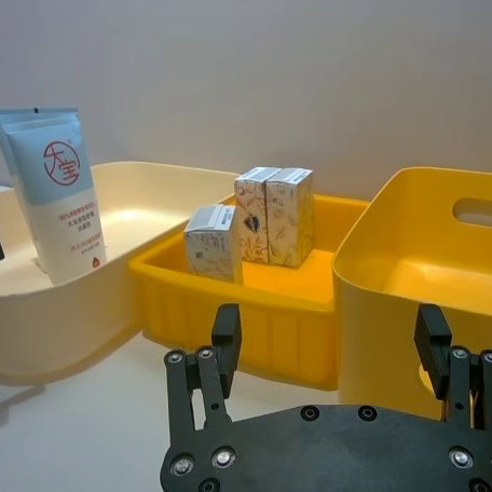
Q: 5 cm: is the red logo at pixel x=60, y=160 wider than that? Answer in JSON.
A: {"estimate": false}
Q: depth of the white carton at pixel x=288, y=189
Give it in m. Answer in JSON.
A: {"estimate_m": 0.437}
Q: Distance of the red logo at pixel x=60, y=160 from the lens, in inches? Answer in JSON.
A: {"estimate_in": 14.0}
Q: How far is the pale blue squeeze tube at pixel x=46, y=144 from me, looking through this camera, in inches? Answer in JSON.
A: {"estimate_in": 13.5}
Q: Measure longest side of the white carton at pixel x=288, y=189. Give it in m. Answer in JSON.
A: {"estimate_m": 0.107}
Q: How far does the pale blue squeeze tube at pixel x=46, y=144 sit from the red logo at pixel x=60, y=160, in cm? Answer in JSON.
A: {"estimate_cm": 1.7}
